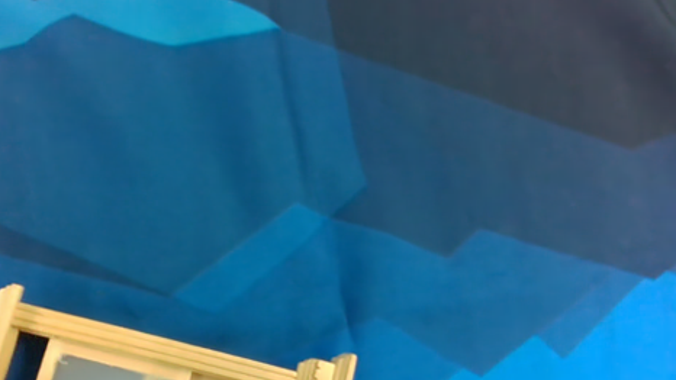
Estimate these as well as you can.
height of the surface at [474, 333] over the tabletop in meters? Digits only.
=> 0.000
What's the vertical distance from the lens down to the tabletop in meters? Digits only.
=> 0.289
